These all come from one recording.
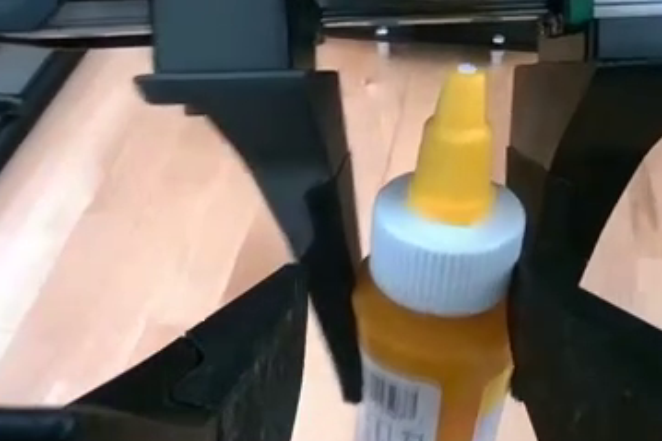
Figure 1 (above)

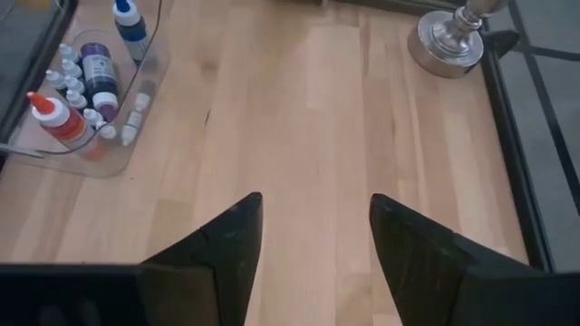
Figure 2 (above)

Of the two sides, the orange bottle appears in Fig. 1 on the right.
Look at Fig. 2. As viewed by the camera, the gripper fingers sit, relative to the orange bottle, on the right.
